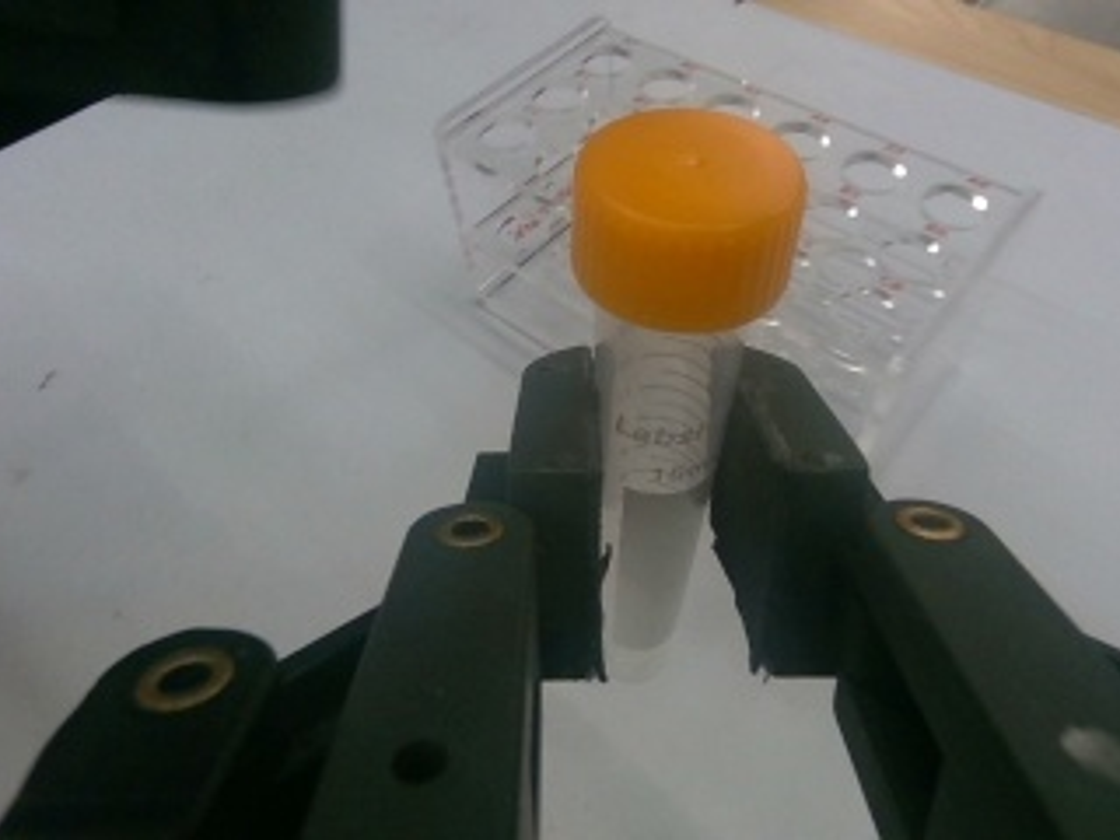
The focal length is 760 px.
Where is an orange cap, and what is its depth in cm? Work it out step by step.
Position in the image: (691, 183)
Edge pixels: (576, 214), (796, 228)
Size in the image = sqrt((796 - 576)^2 + (228 - 214)^2) = 220 px
Real size ≈ 1.9 cm
Distance = focal length * real size / size in the image = 760 * 1.9 / 220 = 6.6 cm
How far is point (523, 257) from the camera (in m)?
0.283
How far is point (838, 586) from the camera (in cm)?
7.9
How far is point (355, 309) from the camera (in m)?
0.286
